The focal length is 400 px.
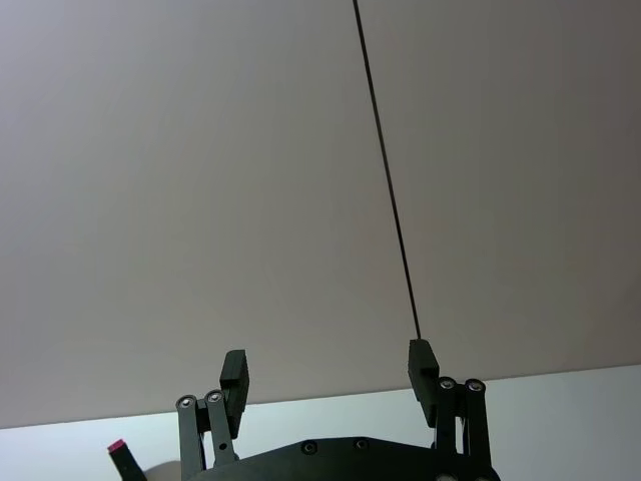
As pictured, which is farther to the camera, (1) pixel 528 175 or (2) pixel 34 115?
(2) pixel 34 115

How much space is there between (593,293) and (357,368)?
0.957 ft

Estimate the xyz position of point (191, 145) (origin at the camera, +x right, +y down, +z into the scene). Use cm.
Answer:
(-14.7, -11.1, 45.7)

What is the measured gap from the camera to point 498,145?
0.404 m

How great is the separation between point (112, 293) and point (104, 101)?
25.4 centimetres

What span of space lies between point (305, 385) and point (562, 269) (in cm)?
35.2

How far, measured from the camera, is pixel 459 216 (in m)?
0.435

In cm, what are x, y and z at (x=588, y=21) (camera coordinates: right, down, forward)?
(24.6, -20.0, 35.6)

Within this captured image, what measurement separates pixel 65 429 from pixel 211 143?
52.5 centimetres

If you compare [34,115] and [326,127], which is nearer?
[326,127]

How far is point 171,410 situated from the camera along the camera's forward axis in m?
0.601

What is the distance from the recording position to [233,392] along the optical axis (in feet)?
0.504

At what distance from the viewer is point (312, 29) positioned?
0.398 meters

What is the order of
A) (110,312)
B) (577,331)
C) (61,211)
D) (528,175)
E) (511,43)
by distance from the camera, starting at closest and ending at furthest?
(511,43), (528,175), (577,331), (61,211), (110,312)

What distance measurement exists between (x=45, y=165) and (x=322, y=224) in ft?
1.158

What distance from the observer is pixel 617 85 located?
369 mm

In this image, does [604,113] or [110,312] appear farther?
[110,312]

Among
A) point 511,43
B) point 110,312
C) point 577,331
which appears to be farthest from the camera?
point 110,312

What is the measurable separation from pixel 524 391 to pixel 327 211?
31.6cm

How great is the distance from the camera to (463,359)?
0.492 metres

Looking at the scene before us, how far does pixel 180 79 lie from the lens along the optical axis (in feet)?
1.424

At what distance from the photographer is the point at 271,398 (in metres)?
0.562

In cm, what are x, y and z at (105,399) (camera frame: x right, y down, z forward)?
(-33.4, 24.9, 61.4)
